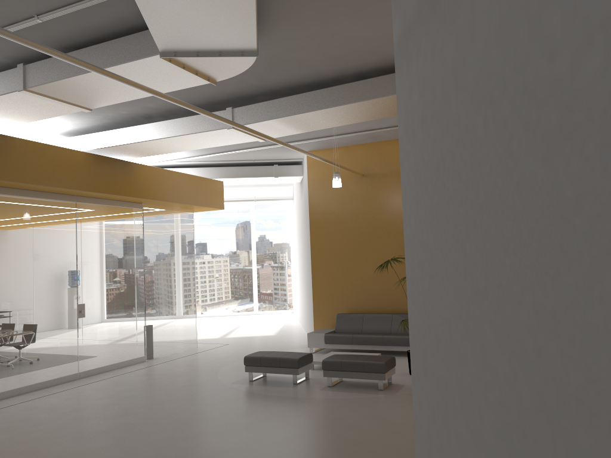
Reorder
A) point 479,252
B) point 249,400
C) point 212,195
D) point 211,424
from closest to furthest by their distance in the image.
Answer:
point 479,252 → point 211,424 → point 249,400 → point 212,195

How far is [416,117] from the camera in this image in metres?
3.81

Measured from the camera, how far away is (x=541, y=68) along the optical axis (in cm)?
212

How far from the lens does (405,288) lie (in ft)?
37.0

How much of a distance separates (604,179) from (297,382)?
283 inches

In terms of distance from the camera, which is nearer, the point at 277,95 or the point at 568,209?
the point at 568,209

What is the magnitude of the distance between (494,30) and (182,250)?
10.5m

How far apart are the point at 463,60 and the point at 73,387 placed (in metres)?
8.26

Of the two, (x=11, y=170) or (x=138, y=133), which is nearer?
(x=11, y=170)

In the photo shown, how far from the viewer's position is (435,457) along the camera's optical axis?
11.9 feet

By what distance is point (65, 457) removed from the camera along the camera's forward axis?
5445 mm

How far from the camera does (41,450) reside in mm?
5695

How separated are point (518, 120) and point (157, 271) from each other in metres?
10.1

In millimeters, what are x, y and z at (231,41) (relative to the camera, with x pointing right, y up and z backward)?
(-727, 1851, -5220)

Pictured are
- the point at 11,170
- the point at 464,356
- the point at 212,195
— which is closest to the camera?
the point at 464,356

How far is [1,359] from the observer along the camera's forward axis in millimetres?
8135

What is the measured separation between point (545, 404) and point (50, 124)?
30.5ft

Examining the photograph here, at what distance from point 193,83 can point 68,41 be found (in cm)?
144

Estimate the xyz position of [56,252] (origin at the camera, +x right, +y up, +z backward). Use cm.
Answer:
(-431, -41, -915)

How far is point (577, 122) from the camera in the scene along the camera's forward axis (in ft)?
6.21

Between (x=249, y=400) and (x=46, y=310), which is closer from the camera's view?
(x=249, y=400)

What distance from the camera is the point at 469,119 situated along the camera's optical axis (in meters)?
2.86

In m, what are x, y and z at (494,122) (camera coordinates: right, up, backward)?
(0.91, 0.51, -2.56)
